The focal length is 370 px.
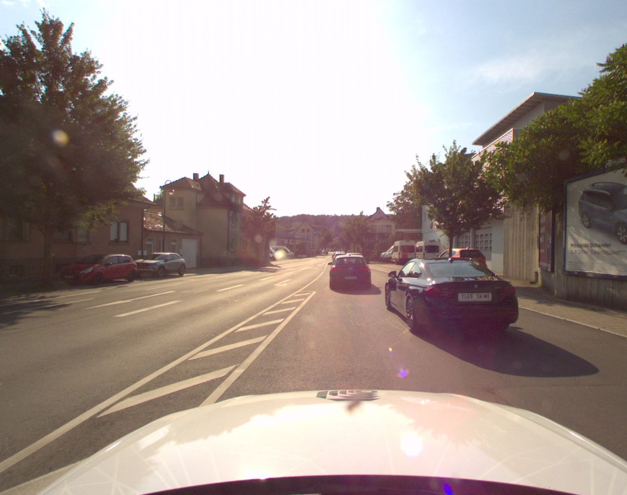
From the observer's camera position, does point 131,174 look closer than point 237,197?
Yes

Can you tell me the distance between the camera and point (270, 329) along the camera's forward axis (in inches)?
295

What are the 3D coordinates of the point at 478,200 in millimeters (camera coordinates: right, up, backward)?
(7697, 2156, -16804)

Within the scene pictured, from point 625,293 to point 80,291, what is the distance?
63.4ft

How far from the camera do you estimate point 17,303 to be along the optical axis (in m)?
12.8

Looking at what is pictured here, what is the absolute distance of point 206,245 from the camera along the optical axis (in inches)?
1654

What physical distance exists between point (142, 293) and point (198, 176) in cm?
3488

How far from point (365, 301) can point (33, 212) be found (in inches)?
700

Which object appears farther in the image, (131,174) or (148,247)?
(148,247)

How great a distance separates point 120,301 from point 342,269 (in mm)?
7829

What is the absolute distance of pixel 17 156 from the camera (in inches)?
563

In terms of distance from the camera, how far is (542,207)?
11.2 meters

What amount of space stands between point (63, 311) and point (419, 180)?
51.4ft

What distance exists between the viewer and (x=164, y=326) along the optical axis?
8.17 m

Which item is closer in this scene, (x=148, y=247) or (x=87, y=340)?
(x=87, y=340)

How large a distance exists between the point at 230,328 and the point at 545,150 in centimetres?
953

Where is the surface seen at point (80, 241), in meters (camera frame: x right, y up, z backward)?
(-13.18, 0.34, -22.46)

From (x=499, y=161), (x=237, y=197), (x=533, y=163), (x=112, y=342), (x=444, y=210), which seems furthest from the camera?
(x=237, y=197)

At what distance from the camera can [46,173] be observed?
14.8 metres

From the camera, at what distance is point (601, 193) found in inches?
355

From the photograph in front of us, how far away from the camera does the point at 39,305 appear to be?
12291 millimetres

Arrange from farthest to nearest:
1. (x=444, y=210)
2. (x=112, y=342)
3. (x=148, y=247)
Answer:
(x=148, y=247) → (x=444, y=210) → (x=112, y=342)

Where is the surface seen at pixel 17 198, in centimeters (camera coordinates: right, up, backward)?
(-1155, 192, -1573)
